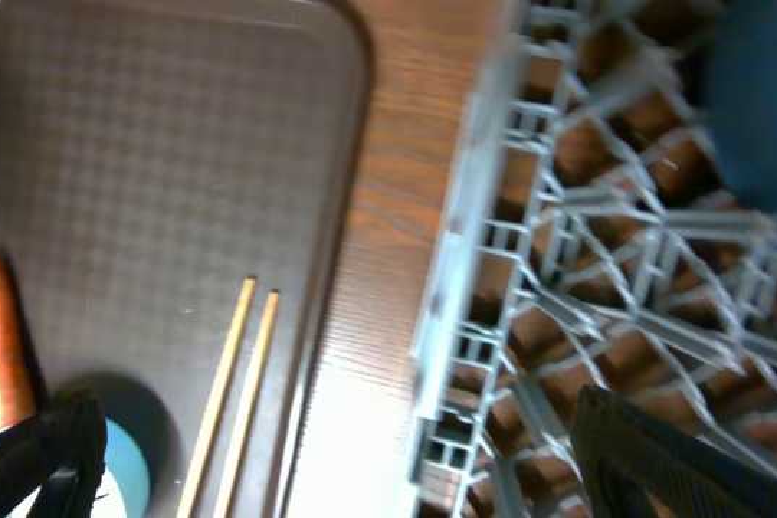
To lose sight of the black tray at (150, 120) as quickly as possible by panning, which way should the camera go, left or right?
Right
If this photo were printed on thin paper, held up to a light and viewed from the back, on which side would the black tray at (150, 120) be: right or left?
Right
